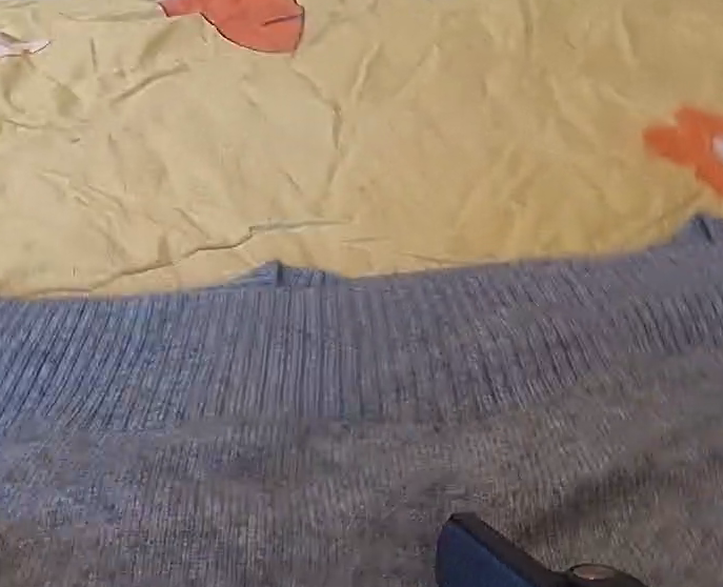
Q: Work out how far point x=277, y=123 is from the camera's viewpoint. Measure in cm. Round it. Number only.
A: 36
Q: What's the range from the camera to point x=651, y=133? Measure in cm. Round it. Number only.
A: 36
Q: In this photo, does point x=366, y=85 lie less than 77 centimetres from the point the shot was taken from?
A: Yep
Q: Let me know the depth of point x=25, y=371. Measure in cm. Round it. Number only.
A: 20
Q: From the camera's point of view, is point x=238, y=143 more than 10 centimetres away?
A: Yep
Q: please estimate depth for point x=187, y=116
Measure in cm. Round it. Number only.
A: 37
Q: does point x=306, y=155 exceed 79 centimetres in distance from the camera
A: Nope
